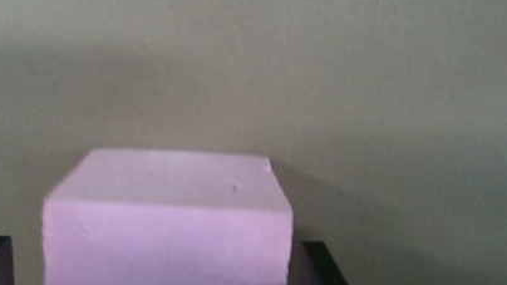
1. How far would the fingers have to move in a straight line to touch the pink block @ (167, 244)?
45 millimeters.
